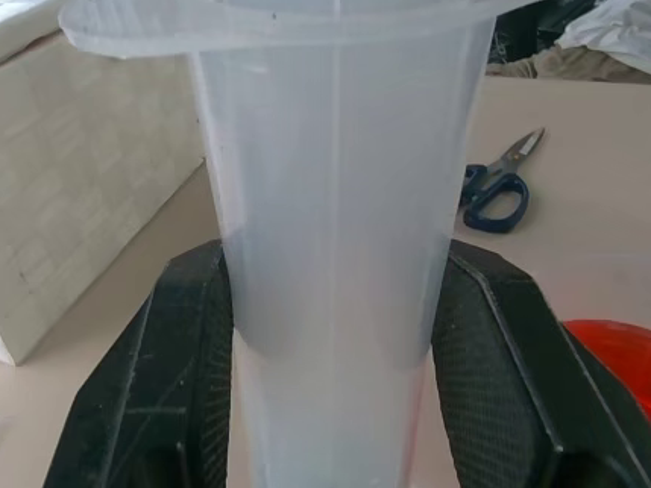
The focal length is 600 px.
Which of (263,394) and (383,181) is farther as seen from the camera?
(263,394)

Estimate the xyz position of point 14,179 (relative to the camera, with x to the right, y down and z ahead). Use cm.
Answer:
(-16.4, -3.4, 30.0)

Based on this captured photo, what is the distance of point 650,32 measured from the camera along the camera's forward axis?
0.977 m

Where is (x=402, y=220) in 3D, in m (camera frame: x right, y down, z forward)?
(0.010, -0.003, 0.076)

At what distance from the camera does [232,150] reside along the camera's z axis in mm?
74

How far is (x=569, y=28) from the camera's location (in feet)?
3.409

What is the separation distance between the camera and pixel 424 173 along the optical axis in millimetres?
74

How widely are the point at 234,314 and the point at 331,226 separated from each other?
26mm

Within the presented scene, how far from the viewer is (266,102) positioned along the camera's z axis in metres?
0.068

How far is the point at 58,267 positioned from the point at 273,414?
0.289 meters

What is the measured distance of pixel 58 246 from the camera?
0.340m

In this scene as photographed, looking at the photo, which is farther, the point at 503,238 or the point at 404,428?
the point at 503,238

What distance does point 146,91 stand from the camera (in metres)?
0.400

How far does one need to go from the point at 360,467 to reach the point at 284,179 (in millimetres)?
53

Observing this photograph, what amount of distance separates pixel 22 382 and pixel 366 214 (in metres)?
0.324

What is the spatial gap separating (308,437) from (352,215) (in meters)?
0.042

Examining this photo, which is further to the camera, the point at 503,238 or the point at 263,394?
the point at 503,238

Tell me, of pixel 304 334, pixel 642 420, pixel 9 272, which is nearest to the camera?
pixel 642 420

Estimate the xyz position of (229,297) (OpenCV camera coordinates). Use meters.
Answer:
(-0.015, 0.008, 0.090)

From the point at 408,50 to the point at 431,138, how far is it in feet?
0.038

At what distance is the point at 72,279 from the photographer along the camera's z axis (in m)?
0.357

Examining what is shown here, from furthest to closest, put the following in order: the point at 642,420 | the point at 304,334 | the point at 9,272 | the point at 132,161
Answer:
the point at 132,161, the point at 9,272, the point at 304,334, the point at 642,420

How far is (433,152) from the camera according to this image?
73mm
